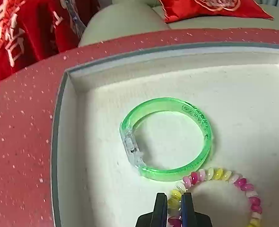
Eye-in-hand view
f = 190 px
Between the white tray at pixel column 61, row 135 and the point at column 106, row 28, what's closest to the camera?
white tray at pixel column 61, row 135
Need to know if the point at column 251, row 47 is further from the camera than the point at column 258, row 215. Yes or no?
Yes.
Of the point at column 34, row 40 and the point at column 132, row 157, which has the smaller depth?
point at column 132, row 157
